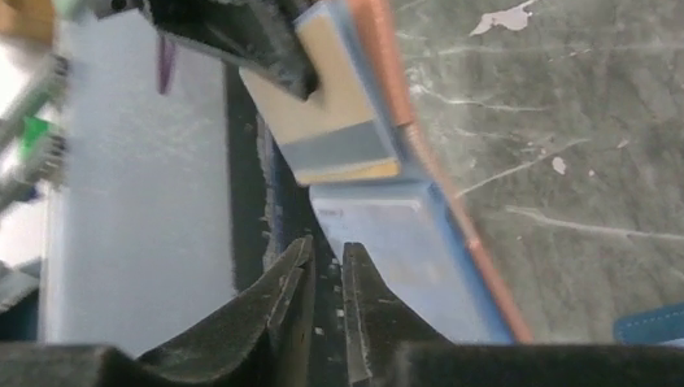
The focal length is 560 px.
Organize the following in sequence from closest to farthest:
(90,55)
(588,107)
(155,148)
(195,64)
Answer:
(588,107)
(195,64)
(155,148)
(90,55)

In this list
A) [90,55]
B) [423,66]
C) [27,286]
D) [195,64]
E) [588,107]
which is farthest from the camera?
[27,286]

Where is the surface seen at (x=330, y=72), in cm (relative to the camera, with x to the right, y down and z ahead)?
(-0.4, -3.9, 17.9)

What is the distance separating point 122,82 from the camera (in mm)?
636

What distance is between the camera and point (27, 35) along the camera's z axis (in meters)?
2.353

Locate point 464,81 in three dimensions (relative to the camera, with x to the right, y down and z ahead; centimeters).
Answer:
(6.5, -6.0, 29.8)

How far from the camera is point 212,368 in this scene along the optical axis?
2.50 inches

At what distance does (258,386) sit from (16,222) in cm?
116.1

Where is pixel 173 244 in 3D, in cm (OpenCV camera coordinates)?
(-14.9, 4.5, 50.0)

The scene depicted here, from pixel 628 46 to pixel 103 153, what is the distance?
576mm

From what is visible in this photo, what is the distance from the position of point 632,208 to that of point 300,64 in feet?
0.488

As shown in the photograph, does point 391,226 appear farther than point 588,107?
No

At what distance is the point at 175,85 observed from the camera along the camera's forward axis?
1.766 ft

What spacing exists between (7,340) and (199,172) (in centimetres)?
76.5

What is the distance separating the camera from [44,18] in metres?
2.336

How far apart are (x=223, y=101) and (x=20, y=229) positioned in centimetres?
80.0

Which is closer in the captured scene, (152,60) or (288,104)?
(288,104)

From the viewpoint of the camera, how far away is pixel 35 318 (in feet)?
3.430

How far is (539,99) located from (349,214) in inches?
4.59

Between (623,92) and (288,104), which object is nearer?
(288,104)

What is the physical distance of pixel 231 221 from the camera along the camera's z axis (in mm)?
434

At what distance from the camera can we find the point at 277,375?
0.075m

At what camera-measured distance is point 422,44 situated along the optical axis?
322mm
